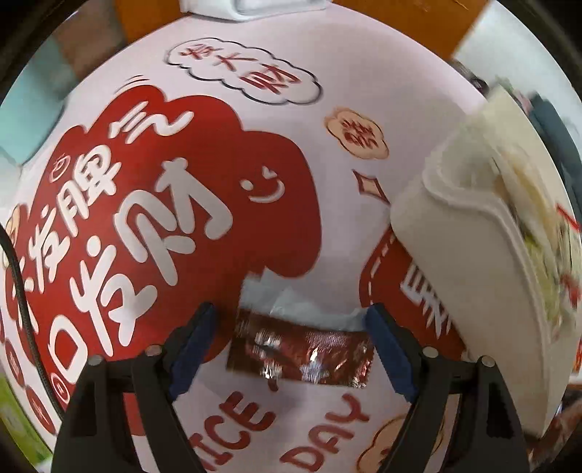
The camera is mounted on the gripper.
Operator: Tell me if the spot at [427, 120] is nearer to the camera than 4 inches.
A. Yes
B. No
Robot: B
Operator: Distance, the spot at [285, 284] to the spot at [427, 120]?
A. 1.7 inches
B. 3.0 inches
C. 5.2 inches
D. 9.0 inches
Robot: D
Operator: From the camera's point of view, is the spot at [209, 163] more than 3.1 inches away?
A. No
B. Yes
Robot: B
